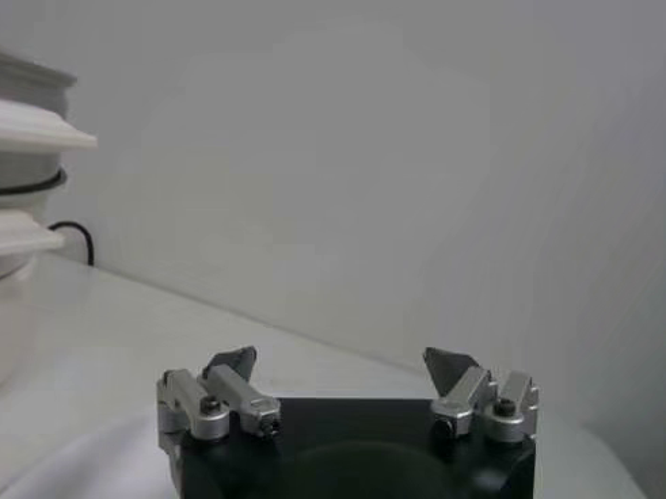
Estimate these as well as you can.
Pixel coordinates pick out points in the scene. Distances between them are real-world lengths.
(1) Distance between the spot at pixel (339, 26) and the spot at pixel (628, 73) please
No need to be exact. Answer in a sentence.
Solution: distance from the spot at pixel (339, 26) to the spot at pixel (628, 73) is roughly 0.29 m
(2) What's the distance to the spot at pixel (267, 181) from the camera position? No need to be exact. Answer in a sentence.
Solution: From the viewpoint of this photo, the spot at pixel (267, 181) is 0.51 m away.
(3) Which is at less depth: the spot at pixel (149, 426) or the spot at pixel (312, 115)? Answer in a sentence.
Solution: Measured from the camera, the closer of the spot at pixel (149, 426) and the spot at pixel (312, 115) is the spot at pixel (149, 426).
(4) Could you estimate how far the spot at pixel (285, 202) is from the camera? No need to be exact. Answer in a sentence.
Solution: The distance from the camera to the spot at pixel (285, 202) comes out to 0.51 m.
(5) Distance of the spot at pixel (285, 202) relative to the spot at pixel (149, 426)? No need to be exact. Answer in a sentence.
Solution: The vector from the spot at pixel (149, 426) to the spot at pixel (285, 202) has a length of 0.29 m.
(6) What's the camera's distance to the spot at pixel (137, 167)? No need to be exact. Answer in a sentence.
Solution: From the lens, the spot at pixel (137, 167) is about 0.54 m away.
